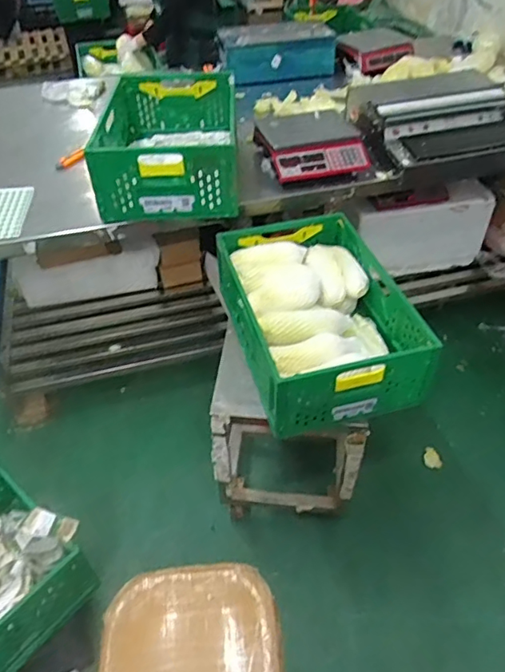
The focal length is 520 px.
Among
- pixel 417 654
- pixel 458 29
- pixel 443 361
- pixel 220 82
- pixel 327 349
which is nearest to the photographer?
pixel 327 349

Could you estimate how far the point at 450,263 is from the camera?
192.7 cm

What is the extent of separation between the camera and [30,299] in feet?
6.877

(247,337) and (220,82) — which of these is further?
(220,82)

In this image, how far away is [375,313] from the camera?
4.433 ft

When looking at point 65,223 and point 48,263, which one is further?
point 48,263

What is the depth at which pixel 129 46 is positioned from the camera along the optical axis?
2.460m

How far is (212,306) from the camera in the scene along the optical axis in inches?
87.09

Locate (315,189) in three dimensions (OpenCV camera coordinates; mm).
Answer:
(188, -439, 1563)

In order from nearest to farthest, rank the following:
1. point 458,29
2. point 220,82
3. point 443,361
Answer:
point 220,82 → point 443,361 → point 458,29

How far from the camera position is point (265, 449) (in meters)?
1.803

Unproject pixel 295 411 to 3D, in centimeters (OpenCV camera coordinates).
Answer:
(9.6, 16.9, 117.0)

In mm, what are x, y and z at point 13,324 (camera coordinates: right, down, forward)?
(-949, -46, 2078)

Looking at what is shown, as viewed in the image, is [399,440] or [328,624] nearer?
[328,624]

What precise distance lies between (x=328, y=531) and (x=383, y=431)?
1.238ft

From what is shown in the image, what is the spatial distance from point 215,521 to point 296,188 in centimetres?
107.8

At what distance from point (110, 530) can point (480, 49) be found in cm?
216.2

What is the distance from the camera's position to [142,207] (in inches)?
56.85

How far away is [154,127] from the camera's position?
1.813 m

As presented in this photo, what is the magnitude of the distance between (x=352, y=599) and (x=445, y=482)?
473 millimetres

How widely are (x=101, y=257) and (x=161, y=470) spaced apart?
0.871 meters

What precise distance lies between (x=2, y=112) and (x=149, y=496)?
1576mm

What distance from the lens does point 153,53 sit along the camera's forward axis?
2.529 meters
